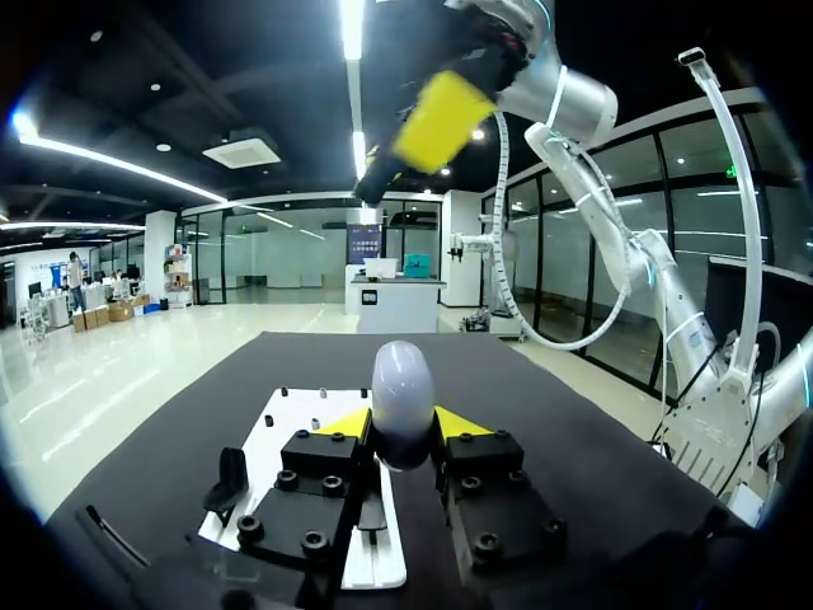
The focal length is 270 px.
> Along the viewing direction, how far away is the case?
9.6 centimetres.
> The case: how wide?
2.6 centimetres.
